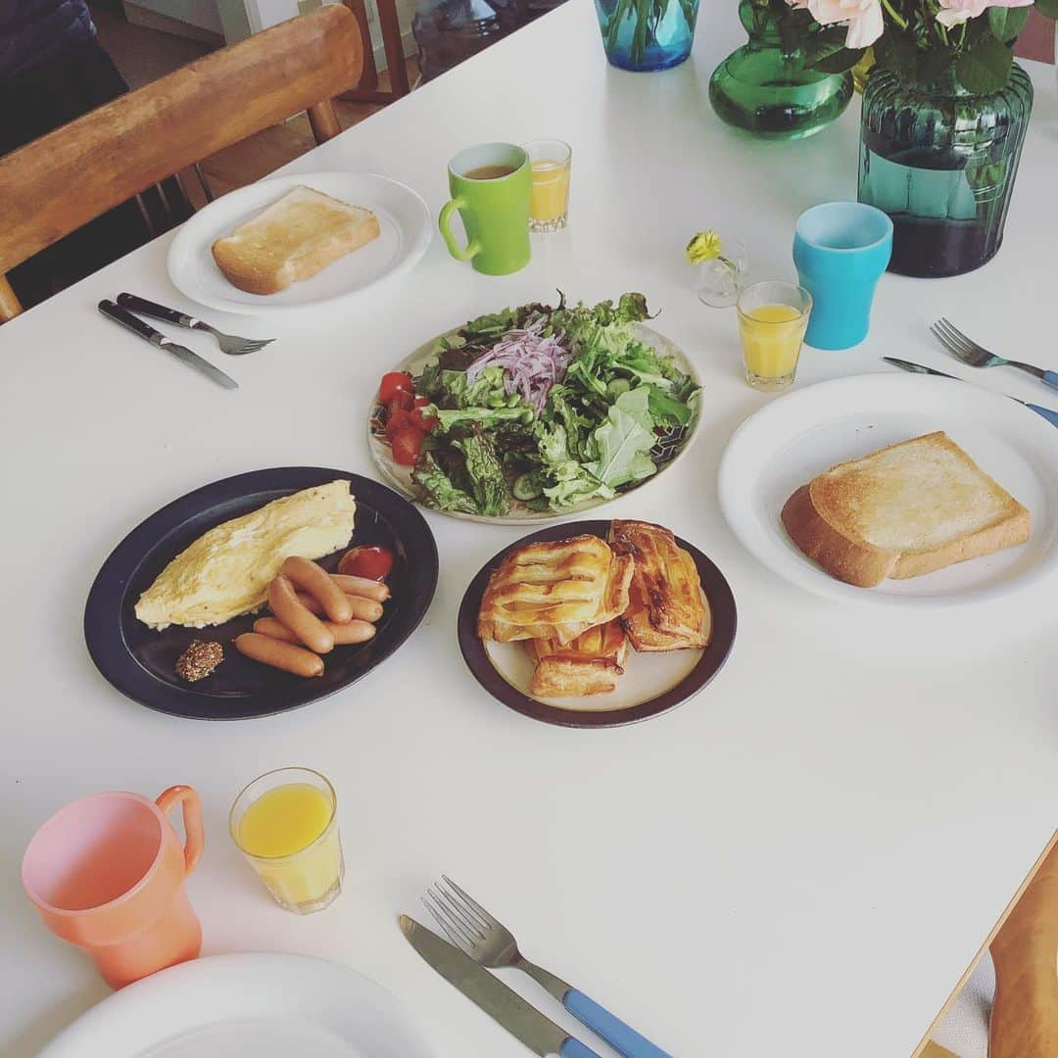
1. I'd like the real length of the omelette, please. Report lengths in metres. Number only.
0.2
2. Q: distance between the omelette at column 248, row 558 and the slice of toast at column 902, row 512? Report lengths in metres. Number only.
0.5
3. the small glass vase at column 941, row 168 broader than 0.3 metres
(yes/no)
No.
